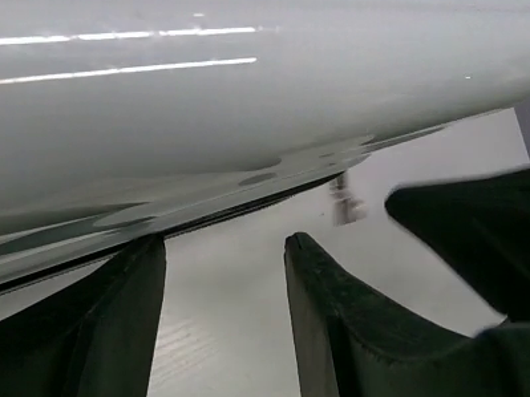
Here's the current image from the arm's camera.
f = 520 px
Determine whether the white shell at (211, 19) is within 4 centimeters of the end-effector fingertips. no
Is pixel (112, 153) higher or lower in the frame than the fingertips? higher
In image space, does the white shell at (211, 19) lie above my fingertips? yes
